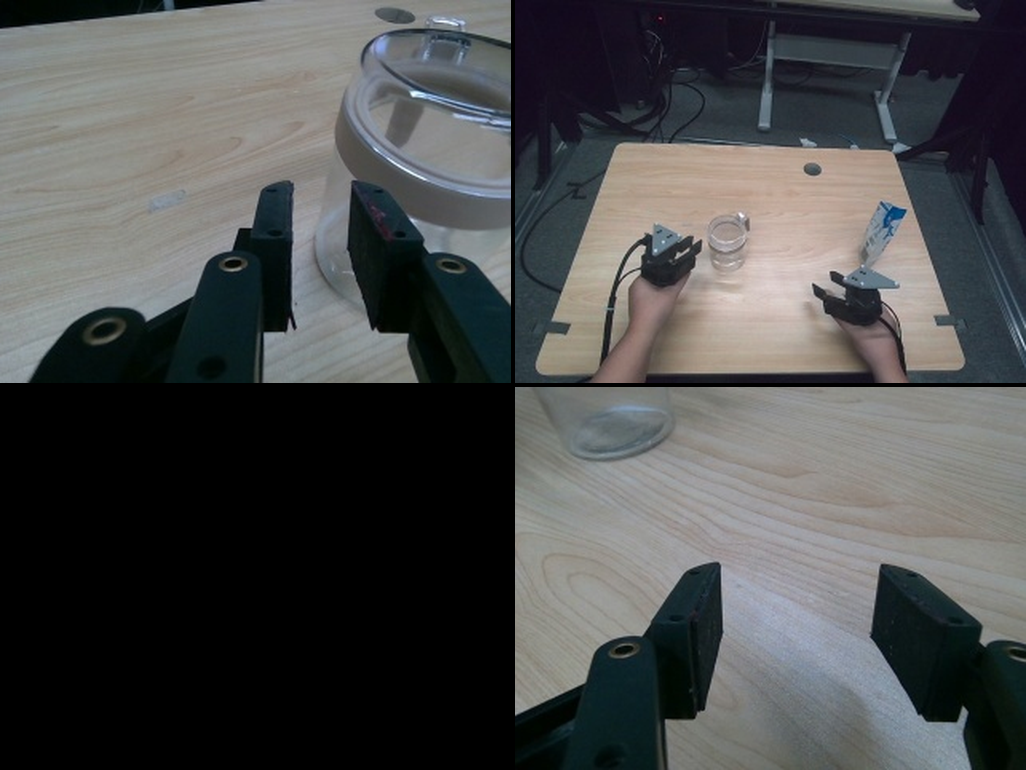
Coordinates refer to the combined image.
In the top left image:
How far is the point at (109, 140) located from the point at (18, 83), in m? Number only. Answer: 0.111
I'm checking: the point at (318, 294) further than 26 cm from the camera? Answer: nope
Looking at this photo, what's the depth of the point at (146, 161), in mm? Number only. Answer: 234
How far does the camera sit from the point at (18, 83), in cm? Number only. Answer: 29.3
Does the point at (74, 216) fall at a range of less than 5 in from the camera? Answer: nope
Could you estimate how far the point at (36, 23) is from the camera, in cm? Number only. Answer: 133.1
